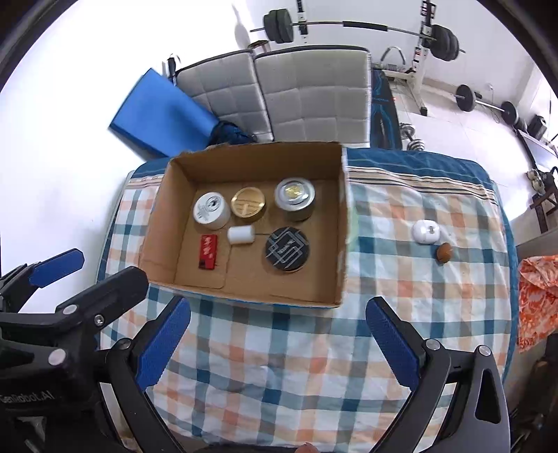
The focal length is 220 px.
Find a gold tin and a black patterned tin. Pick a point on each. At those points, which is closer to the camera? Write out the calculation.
Gold tin: at (248, 202), depth: about 40.7 cm
Black patterned tin: at (287, 248), depth: about 35.9 cm
Compare the depths: 35.9 < 40.7
Closer: black patterned tin
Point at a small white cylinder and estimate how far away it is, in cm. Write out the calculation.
Location: (241, 235)
Opposite edges: (227, 236), (254, 234)
Size in the image = sqrt((254 - 227)^2 + (236 - 234)^2) = 27 px
Real size: about 5.3 cm
Depth = focal length * real size / size in the image = 220 * 5.3 / 27 = 43.2 cm
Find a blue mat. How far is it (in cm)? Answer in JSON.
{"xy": [160, 112], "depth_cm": 63.6}
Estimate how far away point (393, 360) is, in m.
0.073
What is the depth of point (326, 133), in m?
0.787
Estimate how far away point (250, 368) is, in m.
0.331
